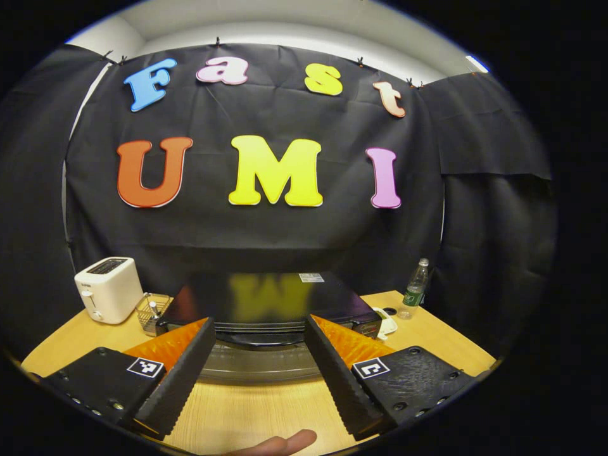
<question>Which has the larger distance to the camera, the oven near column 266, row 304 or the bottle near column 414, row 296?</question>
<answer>The bottle lies farther out.</answer>
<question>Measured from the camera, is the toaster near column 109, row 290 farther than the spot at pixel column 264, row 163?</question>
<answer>no</answer>
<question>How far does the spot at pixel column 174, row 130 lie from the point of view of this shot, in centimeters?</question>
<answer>Around 57.0 centimeters.</answer>
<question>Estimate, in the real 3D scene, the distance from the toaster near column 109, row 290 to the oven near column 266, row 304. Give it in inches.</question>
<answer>Straight line: 16.2 inches.</answer>
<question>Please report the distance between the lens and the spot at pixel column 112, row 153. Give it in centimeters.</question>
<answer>Roughly 47.2 centimeters.</answer>
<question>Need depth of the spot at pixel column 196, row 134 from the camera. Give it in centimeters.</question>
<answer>That's 60.3 centimeters.</answer>
